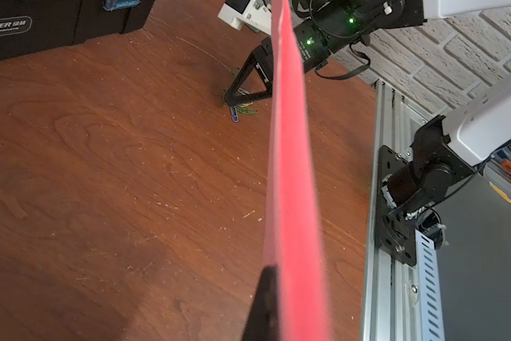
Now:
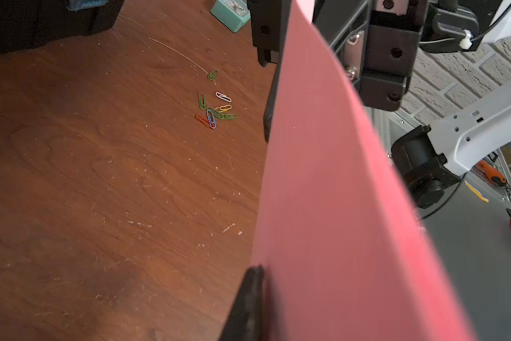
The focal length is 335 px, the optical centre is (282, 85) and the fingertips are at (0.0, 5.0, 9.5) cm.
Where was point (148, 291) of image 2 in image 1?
[174, 266]
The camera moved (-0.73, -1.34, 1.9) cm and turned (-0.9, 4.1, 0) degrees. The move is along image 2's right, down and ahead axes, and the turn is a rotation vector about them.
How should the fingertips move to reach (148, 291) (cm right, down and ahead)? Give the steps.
Match in image 1: (174, 266)
Lens distortion: small
Without the rotation = (174, 266) rotated by (0.9, -4.1, 0) degrees = (148, 264)
Shift in y = 264 - 291 = -27 px
Pixels from centre = 264 - 85 = 179 px
Depth = (focal length · move down - pixels from centre · move ahead) / shift = (335 · (-1.34) - 179 · 1.9) / (-27) = (-448.9 - 340.1) / (-27) = -789 / (-27) = 29.2 cm
Right of the camera ≈ -11.6 cm
Down from the camera ≈ 16.7 cm
From the fingertips = (right, down, depth) - fingertips = (-11.6, 16.7, 29.2) - (0.0, 5.0, 9.5) = (-11.6, 11.7, 19.7) cm
Would closing now pinch that exact spot? no
